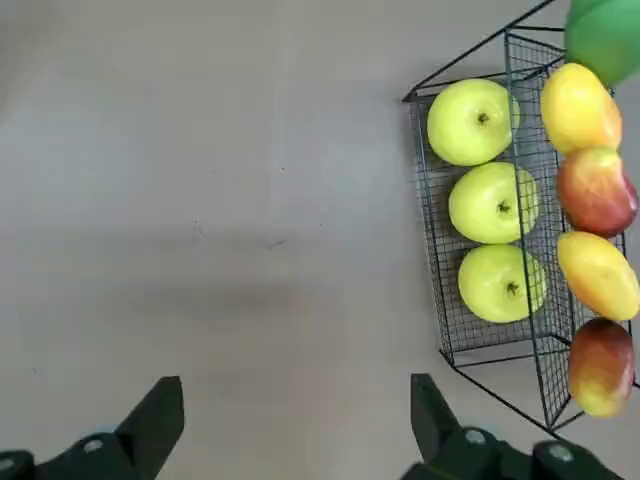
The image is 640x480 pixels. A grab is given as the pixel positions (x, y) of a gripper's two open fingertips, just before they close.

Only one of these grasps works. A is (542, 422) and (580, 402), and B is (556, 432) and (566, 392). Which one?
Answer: B

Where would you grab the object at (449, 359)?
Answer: [[533, 429], [537, 401]]

